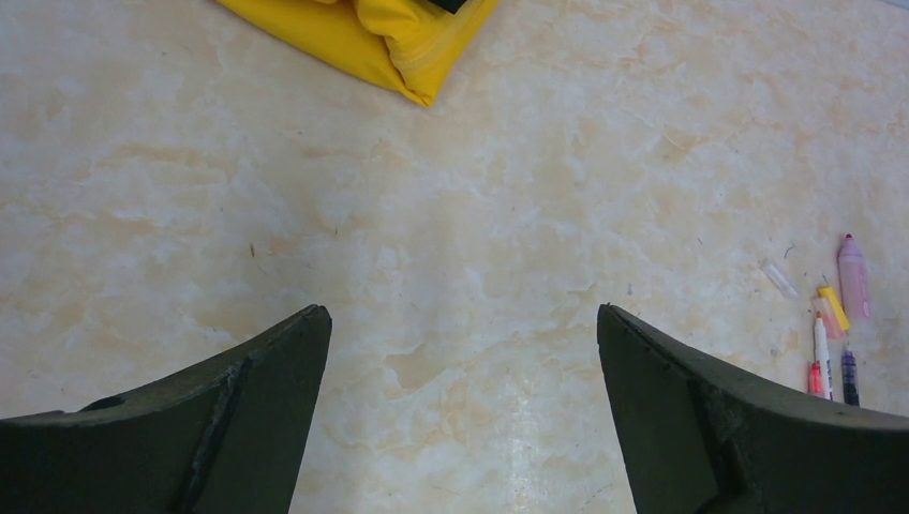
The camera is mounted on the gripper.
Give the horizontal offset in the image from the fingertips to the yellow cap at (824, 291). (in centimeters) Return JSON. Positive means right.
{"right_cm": 34.2}

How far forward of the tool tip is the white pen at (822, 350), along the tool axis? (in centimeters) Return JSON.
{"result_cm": 12.2}

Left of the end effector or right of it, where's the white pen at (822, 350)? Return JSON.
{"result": "right"}

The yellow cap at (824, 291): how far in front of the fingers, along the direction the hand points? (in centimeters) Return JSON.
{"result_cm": 17.3}

